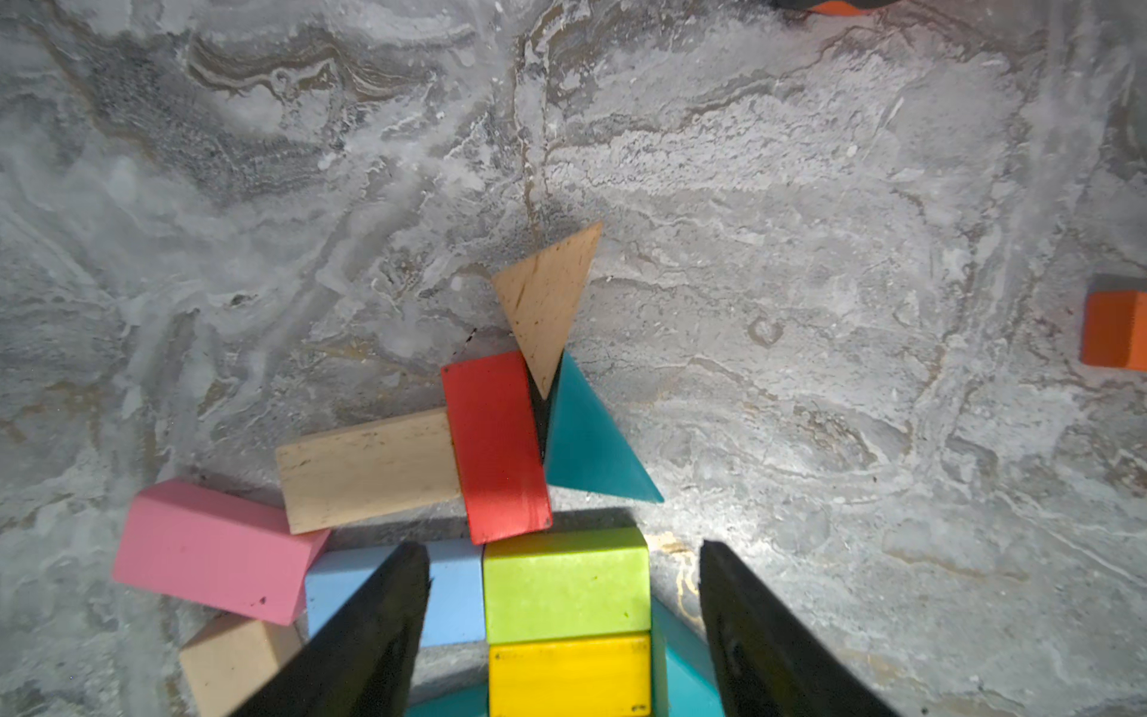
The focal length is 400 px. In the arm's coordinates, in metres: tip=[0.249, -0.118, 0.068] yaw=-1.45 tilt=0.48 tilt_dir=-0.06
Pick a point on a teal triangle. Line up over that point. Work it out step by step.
Teal triangle: at (591, 461)
Spot straight below the gripper: (553, 488)
Offset right in the image ≈ 0.011 m
Offset up in the image ≈ 0.012 m
Image right, in the arm's axes = (cos(yaw), sin(yaw)) = (cos(-1.45), sin(-1.45)) = (0.121, -0.993)
Image up, in the arm's axes = (-sin(yaw), cos(yaw)) = (0.993, 0.121)
Move = offset right × image right + offset up × image up = 0.011 × (0.121, -0.993) + 0.012 × (0.993, 0.121) = (0.013, -0.009) m
Goal = tip + move = (0.249, -0.118) + (0.013, -0.009) = (0.262, -0.127) m
Distance to move = √(0.013² + (-0.009)²) = 0.016 m
Lined up before the move (within 0.02 m)? 0.016 < 0.02, so yes
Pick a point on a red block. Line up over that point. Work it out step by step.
Red block: at (487, 384)
Spot straight below the gripper: (553, 488)
Offset right in the image ≈ -0.024 m
Offset up in the image ≈ 0.035 m
Image right, in the arm's axes = (cos(yaw), sin(yaw)) = (cos(-1.45), sin(-1.45)) = (0.121, -0.993)
Image up, in the arm's axes = (-sin(yaw), cos(yaw)) = (0.993, 0.121)
Move = offset right × image right + offset up × image up = -0.024 × (0.121, -0.993) + 0.035 × (0.993, 0.121) = (0.032, 0.028) m
Goal = tip + move = (0.249, -0.118) + (0.032, 0.028) = (0.281, -0.090) m
Distance to move = √(0.032² + 0.028²) = 0.043 m
Lined up before the move (within 0.02 m)? 0.043 ≥ 0.02, so no
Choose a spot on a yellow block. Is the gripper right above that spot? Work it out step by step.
Yellow block: at (587, 676)
Spot straight below the gripper: (553, 488)
Offset right in the image ≈ 0.012 m
Offset up in the image ≈ -0.067 m
Image right, in the arm's axes = (cos(yaw), sin(yaw)) = (cos(-1.45), sin(-1.45)) = (0.121, -0.993)
Image up, in the arm's axes = (-sin(yaw), cos(yaw)) = (0.993, 0.121)
Move = offset right × image right + offset up × image up = 0.012 × (0.121, -0.993) + (-0.067) × (0.993, 0.121) = (-0.065, -0.020) m
Goal = tip + move = (0.249, -0.118) + (-0.065, -0.020) = (0.184, -0.138) m
Distance to move = √((-0.065)² + (-0.020)²) = 0.068 m
Lined up (within 0.02 m)? 0.068 ≥ 0.02, so no
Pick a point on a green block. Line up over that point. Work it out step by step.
Green block: at (567, 584)
Spot straight below the gripper: (553, 488)
Offset right in the image ≈ 0.005 m
Offset up in the image ≈ -0.033 m
Image right, in the arm's axes = (cos(yaw), sin(yaw)) = (cos(-1.45), sin(-1.45)) = (0.121, -0.993)
Image up, in the arm's axes = (-sin(yaw), cos(yaw)) = (0.993, 0.121)
Move = offset right × image right + offset up × image up = 0.005 × (0.121, -0.993) + (-0.033) × (0.993, 0.121) = (-0.032, -0.009) m
Goal = tip + move = (0.249, -0.118) + (-0.032, -0.009) = (0.217, -0.127) m
Distance to move = √((-0.032)² + (-0.009)²) = 0.033 m
Lined up before the move (within 0.02 m)? 0.033 ≥ 0.02, so no
